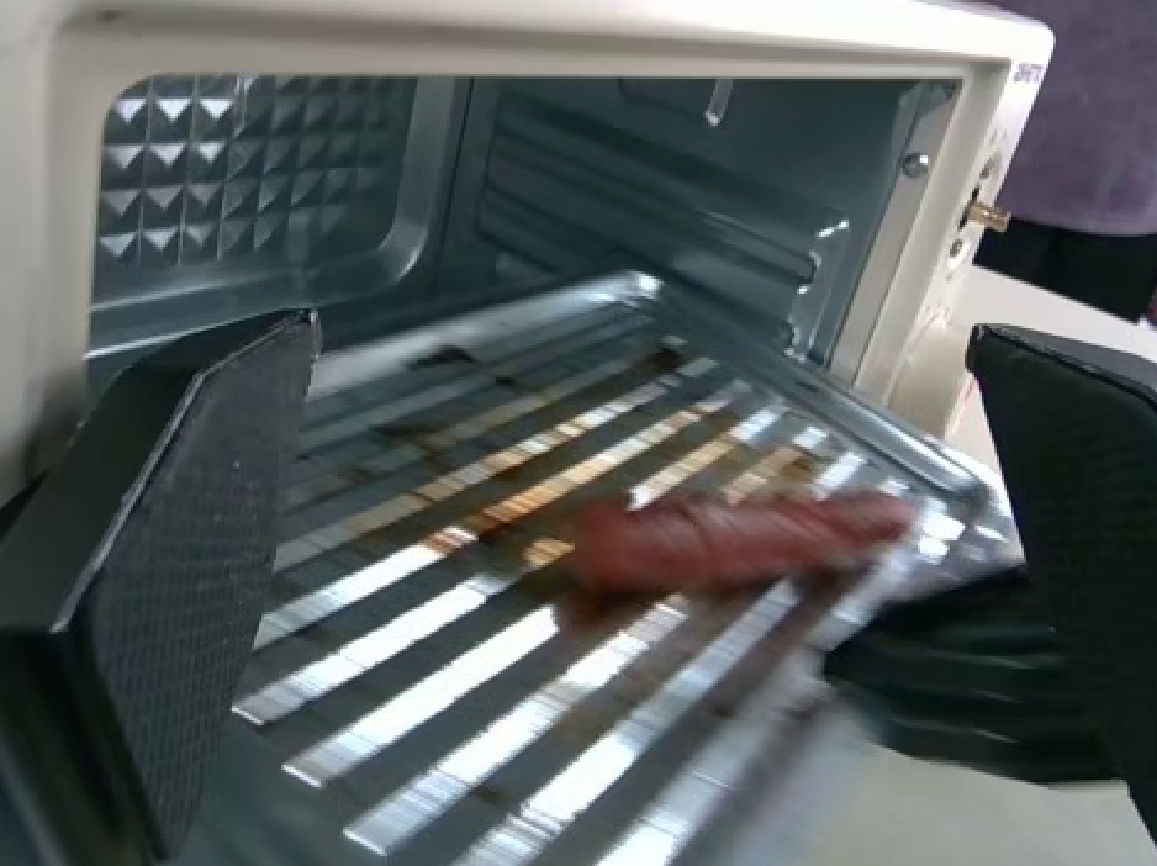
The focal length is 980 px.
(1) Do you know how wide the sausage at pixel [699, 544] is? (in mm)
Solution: 18
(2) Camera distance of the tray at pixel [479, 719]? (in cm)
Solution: 17.7
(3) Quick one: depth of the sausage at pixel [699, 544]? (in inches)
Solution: 8.6
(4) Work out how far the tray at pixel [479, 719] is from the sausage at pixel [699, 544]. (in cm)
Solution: 6.5
